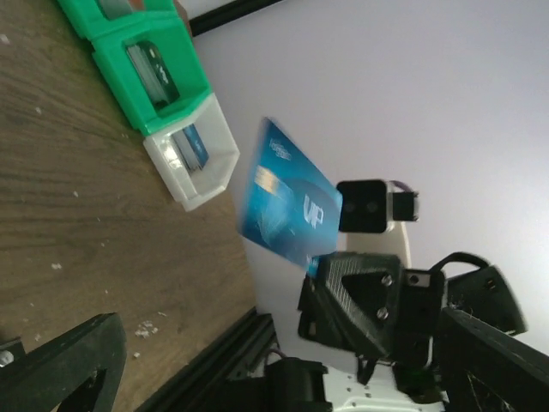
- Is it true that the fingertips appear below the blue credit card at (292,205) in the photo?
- Yes.
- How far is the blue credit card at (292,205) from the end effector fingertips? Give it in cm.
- Around 7 centimetres.
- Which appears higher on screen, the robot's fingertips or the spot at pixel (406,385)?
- The robot's fingertips.
